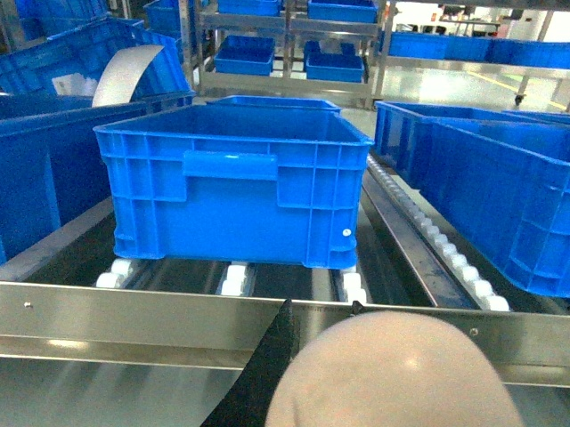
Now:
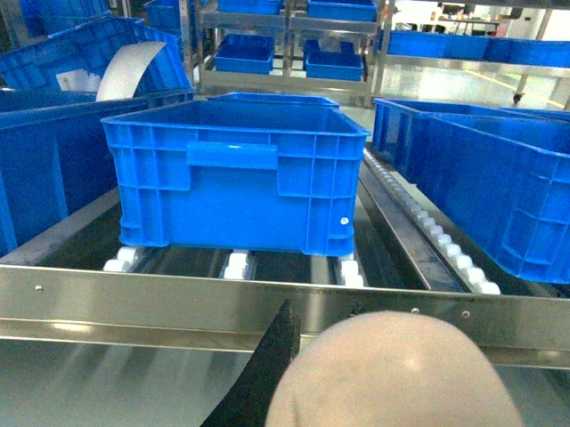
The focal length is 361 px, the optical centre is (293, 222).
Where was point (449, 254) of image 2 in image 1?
[454, 265]
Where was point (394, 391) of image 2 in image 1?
on the gripper
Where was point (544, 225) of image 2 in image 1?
[554, 237]
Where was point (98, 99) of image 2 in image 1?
[94, 104]
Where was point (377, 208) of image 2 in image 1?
[379, 216]
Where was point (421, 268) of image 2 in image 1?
[427, 282]
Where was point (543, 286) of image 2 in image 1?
[555, 300]
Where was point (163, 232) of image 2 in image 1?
[158, 244]
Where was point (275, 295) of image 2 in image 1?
[274, 311]
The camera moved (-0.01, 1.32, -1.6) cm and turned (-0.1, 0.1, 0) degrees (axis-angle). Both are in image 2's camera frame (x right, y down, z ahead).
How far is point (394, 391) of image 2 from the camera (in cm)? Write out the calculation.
Match in image 1: it moves with the camera, so can't triangulate
Estimated depth ≈ 7.0 cm
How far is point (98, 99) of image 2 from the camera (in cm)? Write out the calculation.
Match in image 1: (94, 104)
Lens distortion: small
Without the rotation = (94, 104) rotated by (0.1, -0.1, 0) degrees = (93, 103)
Parallax in x = 93 - 98 = -5 px, too small to triangulate
Estimated depth ≈ 73.6 cm
